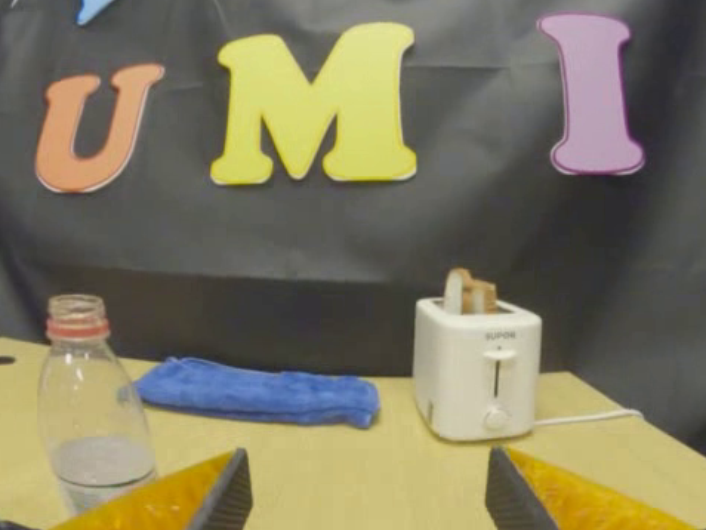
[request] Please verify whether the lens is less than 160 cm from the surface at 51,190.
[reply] yes
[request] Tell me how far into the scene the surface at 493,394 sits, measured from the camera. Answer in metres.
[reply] 0.498 m
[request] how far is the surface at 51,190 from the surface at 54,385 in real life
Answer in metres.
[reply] 0.924 m
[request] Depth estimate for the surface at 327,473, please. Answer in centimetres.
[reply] 45.6 cm
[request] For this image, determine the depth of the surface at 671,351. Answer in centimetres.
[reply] 61.0 cm
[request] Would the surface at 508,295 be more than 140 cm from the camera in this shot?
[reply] no
